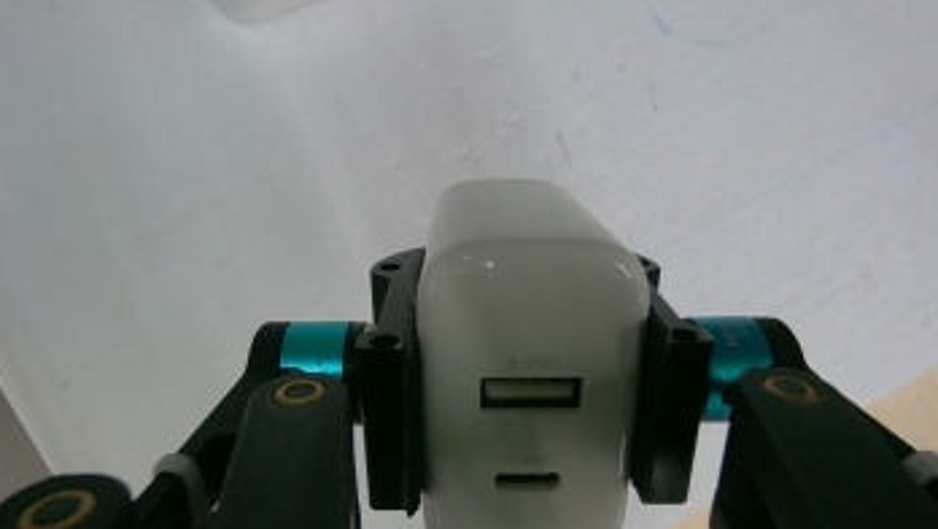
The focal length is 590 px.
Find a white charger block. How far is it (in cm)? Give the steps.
Pixel: (535, 295)
Edge pixels: (424, 375), (634, 375)
Size in pixels = 634 - 424 = 210 px
Actual size: about 3.1 cm
Depth = focal length * actual size / size in pixels = 590 * 3.1 / 210 = 8.7 cm
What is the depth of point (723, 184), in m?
0.274
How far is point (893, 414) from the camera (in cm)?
30.2
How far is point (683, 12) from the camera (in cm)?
26.4
